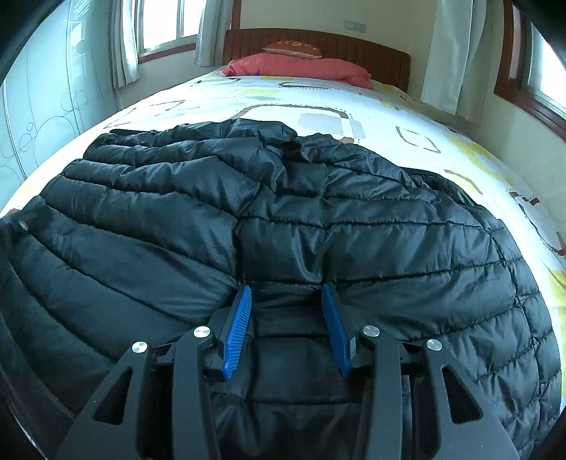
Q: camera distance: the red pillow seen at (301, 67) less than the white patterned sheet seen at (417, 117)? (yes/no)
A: No
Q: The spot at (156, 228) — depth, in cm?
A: It's 14.1 centimeters away.
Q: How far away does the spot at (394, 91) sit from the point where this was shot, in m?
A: The depth is 1.101 meters.
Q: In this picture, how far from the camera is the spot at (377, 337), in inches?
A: The spot at (377, 337) sits about 3.0 inches away.
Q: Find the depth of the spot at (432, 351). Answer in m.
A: 0.064 meters, roughly.
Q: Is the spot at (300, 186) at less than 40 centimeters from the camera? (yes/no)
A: Yes
